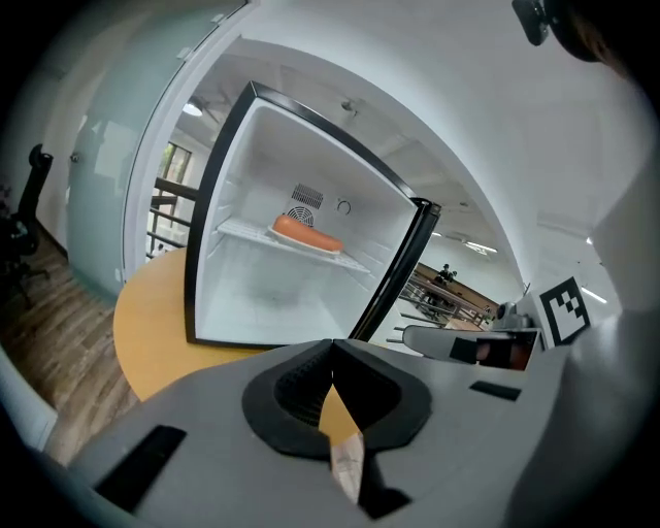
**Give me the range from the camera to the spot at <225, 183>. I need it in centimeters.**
18.0

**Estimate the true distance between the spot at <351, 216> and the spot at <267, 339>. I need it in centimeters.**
43.3

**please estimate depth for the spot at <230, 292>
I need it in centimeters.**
39.2

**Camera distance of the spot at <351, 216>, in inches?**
19.8

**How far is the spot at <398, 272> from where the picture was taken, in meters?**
0.359

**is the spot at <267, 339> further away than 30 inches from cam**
no

